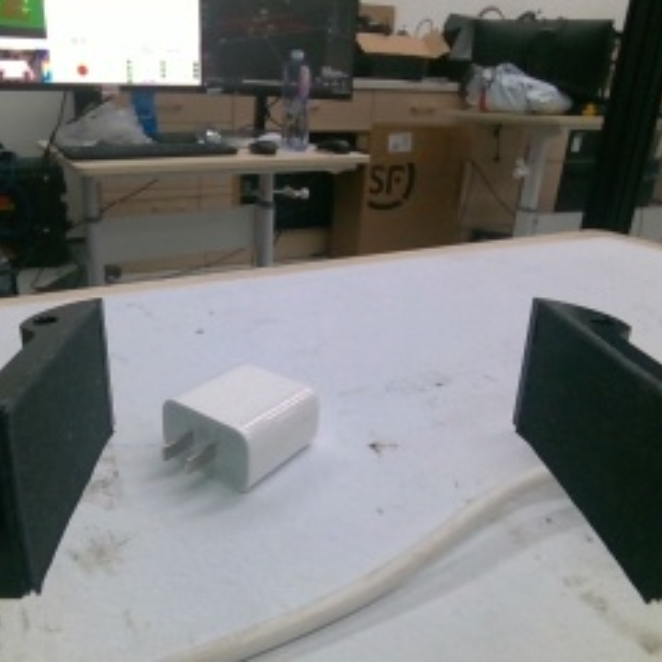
[INFO] object width the charger at (241, 423) (inches): 2
[INFO] estimated depth of the charger at (241, 423) (inches): 9
